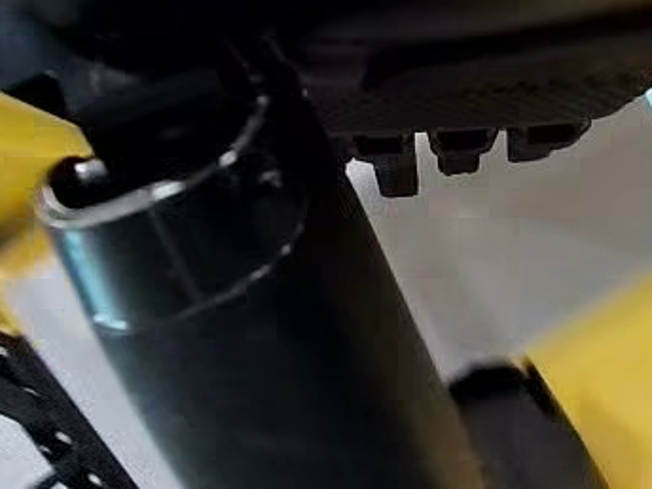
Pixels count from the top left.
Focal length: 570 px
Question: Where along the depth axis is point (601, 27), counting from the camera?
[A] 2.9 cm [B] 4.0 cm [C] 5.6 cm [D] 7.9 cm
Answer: [C]

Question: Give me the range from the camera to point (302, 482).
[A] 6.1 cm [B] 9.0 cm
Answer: [A]

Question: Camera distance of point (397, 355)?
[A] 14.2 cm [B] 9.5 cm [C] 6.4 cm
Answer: [C]

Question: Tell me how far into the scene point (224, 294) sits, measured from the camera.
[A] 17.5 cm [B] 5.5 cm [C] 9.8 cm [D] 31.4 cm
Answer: [B]

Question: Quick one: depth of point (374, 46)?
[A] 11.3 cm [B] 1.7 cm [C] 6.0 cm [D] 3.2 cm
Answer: [C]

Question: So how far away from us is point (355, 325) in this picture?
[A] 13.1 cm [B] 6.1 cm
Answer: [B]

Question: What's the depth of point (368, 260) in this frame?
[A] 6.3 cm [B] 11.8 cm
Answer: [A]

